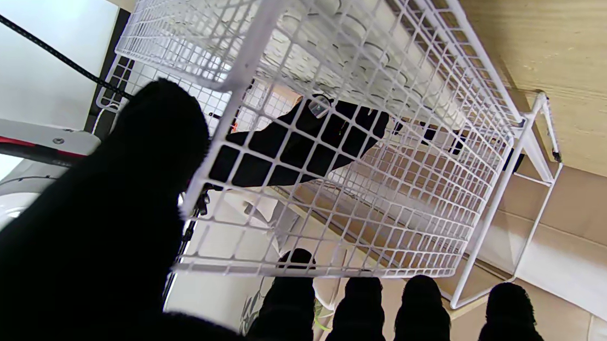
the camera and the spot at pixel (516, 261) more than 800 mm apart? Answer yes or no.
no
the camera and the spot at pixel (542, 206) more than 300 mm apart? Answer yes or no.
yes
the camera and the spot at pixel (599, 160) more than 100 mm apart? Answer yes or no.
yes
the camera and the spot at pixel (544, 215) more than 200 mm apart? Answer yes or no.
yes
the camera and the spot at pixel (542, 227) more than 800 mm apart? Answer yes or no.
no
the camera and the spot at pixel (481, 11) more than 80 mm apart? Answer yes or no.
yes
